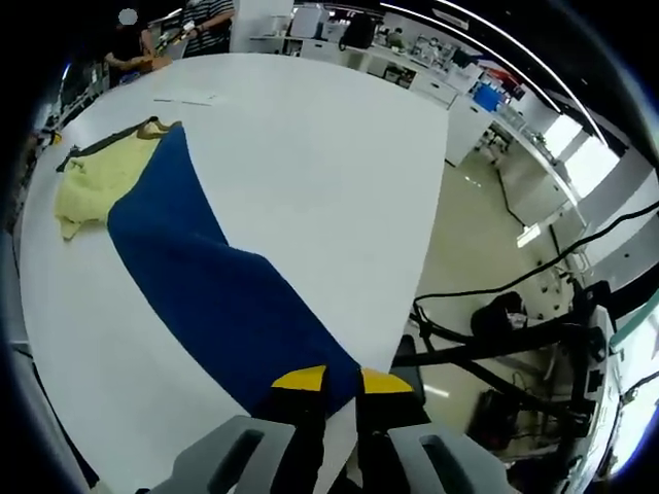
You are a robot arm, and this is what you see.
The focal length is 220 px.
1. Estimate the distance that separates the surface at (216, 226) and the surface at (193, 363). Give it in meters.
The distance is about 0.122 m.
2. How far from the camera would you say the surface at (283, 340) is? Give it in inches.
Roughly 5.9 in from the viewpoint.
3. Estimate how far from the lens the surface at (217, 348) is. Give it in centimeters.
Close to 13.5 cm.
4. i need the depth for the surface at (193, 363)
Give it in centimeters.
12.0 cm from the camera.
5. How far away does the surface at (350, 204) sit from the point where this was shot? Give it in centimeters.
It's roughly 22.8 cm from the lens.
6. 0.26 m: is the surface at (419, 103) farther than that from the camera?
yep
